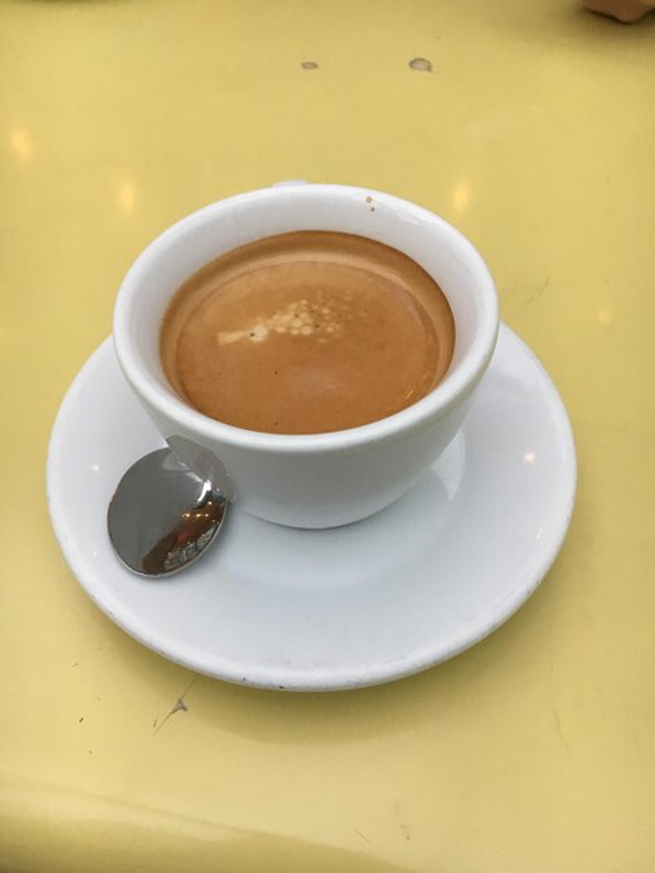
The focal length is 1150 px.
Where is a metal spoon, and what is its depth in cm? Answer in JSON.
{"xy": [163, 515], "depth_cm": 28.7}
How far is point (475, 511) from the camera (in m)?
0.284
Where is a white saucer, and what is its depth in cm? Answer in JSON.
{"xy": [344, 569], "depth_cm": 27.8}
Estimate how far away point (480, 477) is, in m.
0.291
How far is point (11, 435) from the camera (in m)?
0.321
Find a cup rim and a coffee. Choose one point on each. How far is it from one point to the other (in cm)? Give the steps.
Cup rim: at (325, 439), depth ~ 24.5 cm
Coffee: at (308, 333), depth ~ 30.0 cm
Offset in the image plane ~ 2.8 cm
Depth offset = 30.0 - 24.5 = 5.5 cm
Distance = sqrt(offset in the image plane**2 + depth offset**2) = sqrt(2.8**2 + 5.5**2) = 6.2 cm
